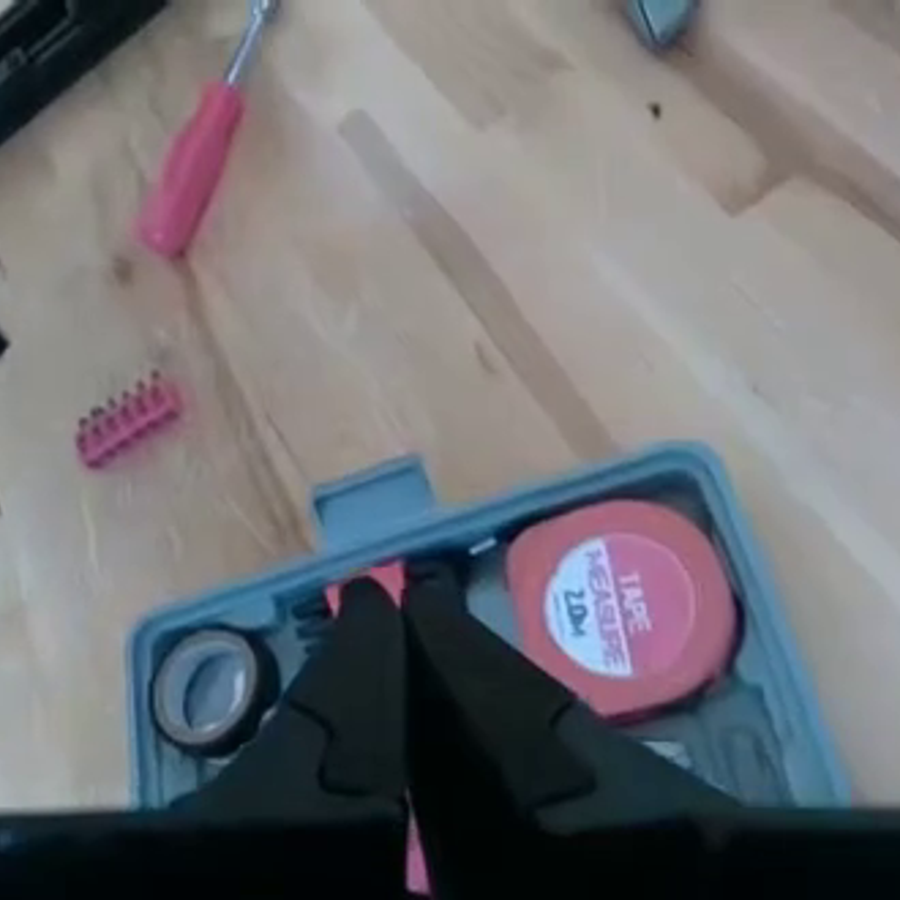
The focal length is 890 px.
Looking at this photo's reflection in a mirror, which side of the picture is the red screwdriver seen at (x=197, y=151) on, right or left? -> right
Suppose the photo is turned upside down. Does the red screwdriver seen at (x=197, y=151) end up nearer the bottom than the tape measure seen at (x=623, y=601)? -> yes
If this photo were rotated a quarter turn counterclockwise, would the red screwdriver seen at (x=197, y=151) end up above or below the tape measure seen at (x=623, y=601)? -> below
